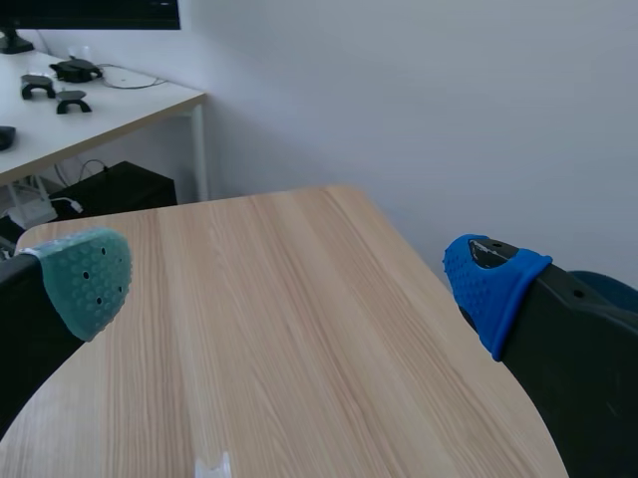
true distance the surface at (531,268) to the surface at (339,345):
447 mm
the surface at (607,204) observed depth:
774 mm
camera range to the surface at (141,212):
682 mm
